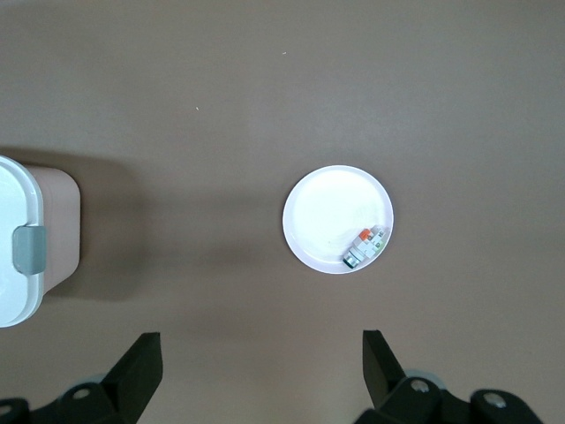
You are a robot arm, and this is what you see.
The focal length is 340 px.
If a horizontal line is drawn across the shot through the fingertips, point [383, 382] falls below it.
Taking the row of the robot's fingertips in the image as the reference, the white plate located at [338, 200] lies above it.
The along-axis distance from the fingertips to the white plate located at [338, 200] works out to 422 millimeters.
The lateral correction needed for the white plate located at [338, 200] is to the right.
